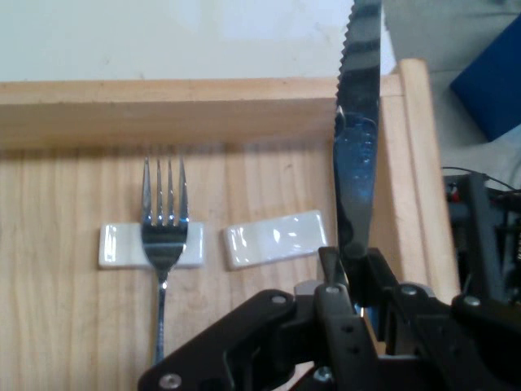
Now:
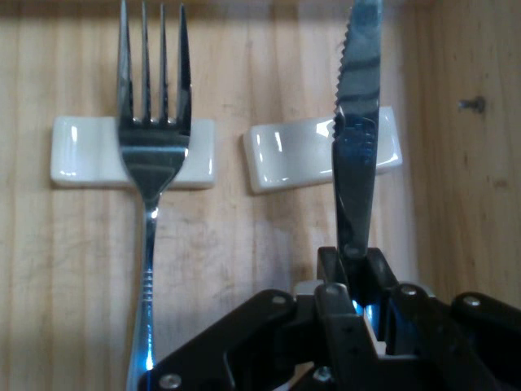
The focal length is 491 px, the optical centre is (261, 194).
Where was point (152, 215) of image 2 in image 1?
[163, 286]
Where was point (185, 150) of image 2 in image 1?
[184, 242]
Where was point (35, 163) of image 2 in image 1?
[86, 254]
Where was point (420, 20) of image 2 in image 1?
hidden
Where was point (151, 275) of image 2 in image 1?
[162, 327]
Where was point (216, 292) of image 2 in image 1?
hidden
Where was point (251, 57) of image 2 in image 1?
[228, 177]
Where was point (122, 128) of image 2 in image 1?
[144, 230]
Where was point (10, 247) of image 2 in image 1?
[69, 310]
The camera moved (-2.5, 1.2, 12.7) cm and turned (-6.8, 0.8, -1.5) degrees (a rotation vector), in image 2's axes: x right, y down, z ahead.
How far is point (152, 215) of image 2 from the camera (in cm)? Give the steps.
In image 1: (163, 286)
Lens distortion: small
With the camera's turn undone = (163, 286) rotated by (6.8, -0.8, 1.5) degrees = (156, 224)
Parallax in y = 224 − 215 = 9 px, too small to triangulate
Depth ≈ 22.9 cm
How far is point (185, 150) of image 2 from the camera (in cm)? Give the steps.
In image 1: (184, 242)
Lens distortion: small
With the camera's turn undone = (184, 242) rotated by (6.8, -0.8, 1.5) degrees = (177, 182)
Parallax in y = 182 − 150 = 32 px
Pixels from centre = 182 − 194 = -12 px
Depth = (focal length × move down − pixels from centre × move ahead) ÷ parallax = (491 × 1.2 − (-12) × 12.7) ÷ 32 = (589.2 − (-152.4)) ÷ 32 = 741.6 ÷ 32 = 23.2 cm
